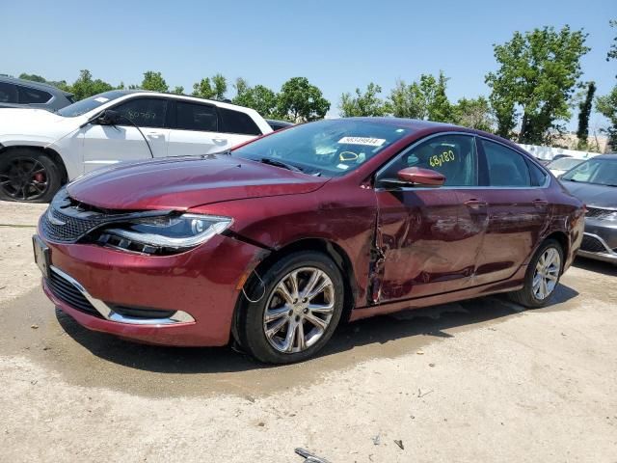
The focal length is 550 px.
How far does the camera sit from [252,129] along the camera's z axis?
8.84m

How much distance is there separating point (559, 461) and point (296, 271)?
171cm

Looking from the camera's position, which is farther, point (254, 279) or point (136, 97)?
point (136, 97)

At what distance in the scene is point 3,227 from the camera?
5910 millimetres

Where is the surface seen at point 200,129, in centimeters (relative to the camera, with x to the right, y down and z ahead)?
(-166, -156, 836)

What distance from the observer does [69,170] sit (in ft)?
24.1

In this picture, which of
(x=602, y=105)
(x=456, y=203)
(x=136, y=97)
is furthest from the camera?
(x=602, y=105)

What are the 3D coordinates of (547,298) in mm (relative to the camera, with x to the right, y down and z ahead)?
(2418, 679, 5539)

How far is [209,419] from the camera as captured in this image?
2.72 meters

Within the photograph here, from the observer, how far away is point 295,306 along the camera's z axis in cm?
331

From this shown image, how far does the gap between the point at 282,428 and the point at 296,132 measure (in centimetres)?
263

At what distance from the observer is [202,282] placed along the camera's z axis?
291 centimetres

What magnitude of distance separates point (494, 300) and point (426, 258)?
1.99 metres

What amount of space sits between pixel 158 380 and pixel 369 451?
3.99 feet

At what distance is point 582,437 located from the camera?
3.06m

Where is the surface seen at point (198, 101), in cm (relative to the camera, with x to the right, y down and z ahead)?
(-169, -199, 838)

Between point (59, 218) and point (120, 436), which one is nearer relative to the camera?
point (120, 436)

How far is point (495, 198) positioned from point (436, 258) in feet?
2.95

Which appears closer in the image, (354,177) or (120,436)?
(120,436)

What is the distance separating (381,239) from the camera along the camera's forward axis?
11.9ft

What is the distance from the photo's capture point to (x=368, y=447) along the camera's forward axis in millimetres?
2674

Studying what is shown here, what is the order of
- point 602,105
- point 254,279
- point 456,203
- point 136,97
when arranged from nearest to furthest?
point 254,279, point 456,203, point 136,97, point 602,105

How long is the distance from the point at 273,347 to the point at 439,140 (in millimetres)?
2116
